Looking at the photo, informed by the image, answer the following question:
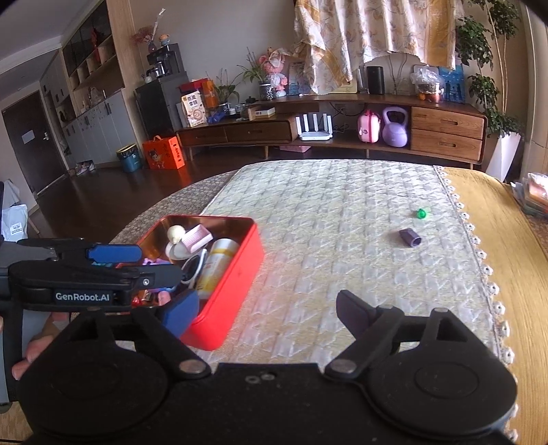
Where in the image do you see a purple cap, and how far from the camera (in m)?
(410, 237), 0.341 m

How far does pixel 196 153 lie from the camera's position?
94.95 inches

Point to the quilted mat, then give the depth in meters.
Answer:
(325, 212), 0.451 meters

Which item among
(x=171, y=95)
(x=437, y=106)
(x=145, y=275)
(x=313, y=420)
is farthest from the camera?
(x=171, y=95)

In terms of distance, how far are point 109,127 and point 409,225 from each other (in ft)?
11.352

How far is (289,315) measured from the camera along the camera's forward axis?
11.66 inches

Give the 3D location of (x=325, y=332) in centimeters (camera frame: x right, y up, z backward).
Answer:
(6.3, -11.1, -26.7)

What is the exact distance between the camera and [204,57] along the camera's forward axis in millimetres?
1914

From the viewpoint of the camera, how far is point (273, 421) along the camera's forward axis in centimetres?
4.0

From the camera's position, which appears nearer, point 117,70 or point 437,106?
point 437,106

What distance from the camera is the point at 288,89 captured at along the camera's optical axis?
179.5 cm

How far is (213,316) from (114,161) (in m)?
3.634

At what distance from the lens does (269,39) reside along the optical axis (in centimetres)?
159.1

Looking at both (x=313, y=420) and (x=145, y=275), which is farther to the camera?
(x=145, y=275)

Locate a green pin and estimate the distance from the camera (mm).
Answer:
(421, 213), 384 mm

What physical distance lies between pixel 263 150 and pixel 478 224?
75.63 inches

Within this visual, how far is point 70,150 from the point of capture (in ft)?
11.835

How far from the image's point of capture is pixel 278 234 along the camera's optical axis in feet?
1.398

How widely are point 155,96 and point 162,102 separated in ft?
0.387

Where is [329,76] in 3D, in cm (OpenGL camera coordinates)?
(43.0, 111.9, -153.6)
